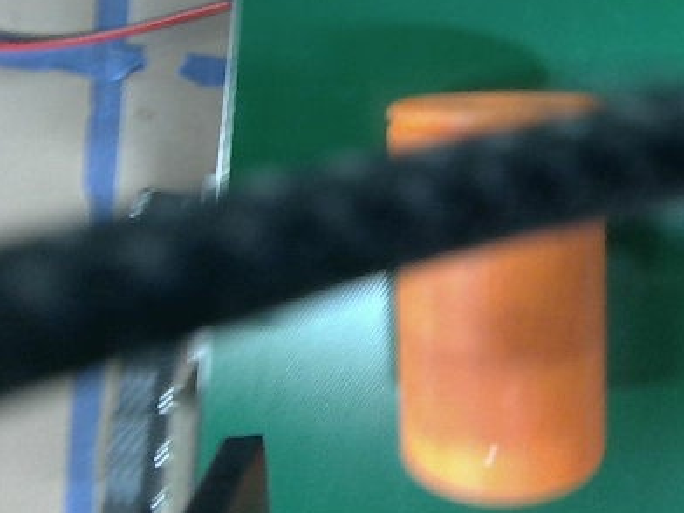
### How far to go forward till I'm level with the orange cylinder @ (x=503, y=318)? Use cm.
0.9 cm

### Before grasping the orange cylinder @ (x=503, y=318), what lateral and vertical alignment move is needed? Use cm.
left 0.0 cm and up 2.4 cm

